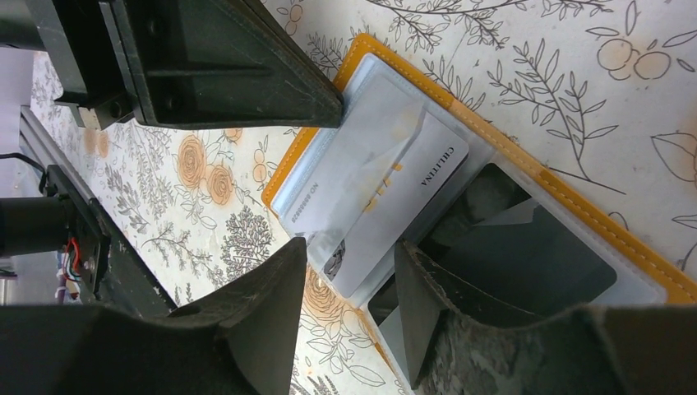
* **the pale card at 382,192 distance to camera (m):** 0.149
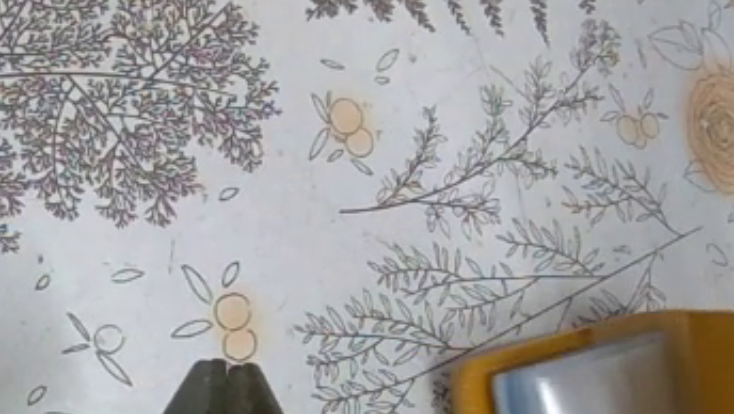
* **the surface at 598,263 distance to camera (m):** 0.287
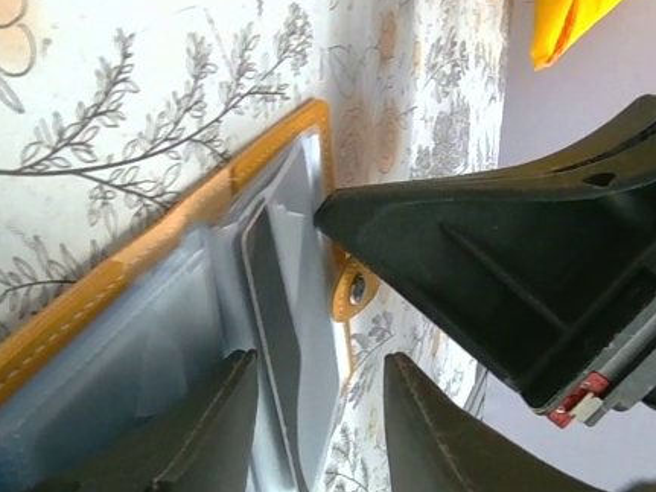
* **the grey card at 280,343 distance to camera (m):** 0.174
